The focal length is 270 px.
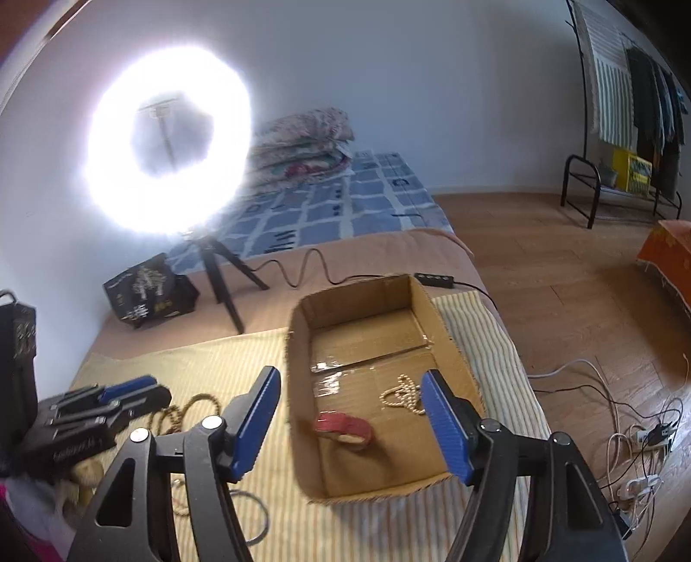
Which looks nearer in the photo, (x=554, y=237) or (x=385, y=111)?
(x=554, y=237)

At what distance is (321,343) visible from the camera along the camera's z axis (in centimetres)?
36.9

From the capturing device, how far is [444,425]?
0.08 meters

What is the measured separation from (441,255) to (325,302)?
261 millimetres

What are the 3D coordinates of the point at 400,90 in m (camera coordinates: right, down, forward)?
(0.302, -1.187, 1.138)

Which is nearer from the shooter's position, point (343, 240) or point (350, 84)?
point (343, 240)

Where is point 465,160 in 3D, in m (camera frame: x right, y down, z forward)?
(0.746, -0.881, 1.389)

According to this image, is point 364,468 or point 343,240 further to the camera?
point 343,240

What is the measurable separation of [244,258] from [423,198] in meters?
0.55

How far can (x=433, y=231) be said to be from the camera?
1.835 ft

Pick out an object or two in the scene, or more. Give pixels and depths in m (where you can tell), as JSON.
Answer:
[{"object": "black tripod", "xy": [213, 272], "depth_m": 0.404}, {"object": "pearl necklace", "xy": [403, 396]}, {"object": "open cardboard box", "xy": [297, 389], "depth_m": 0.277}, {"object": "red strap", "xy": [345, 428], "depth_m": 0.212}]

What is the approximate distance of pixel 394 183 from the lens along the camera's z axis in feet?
3.00

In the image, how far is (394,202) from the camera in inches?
29.91

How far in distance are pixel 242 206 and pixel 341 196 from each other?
47.4cm

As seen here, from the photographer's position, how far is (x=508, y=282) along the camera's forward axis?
0.85 metres

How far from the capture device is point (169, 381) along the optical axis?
36.8 centimetres

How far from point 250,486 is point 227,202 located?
1190mm

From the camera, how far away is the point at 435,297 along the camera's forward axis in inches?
16.01
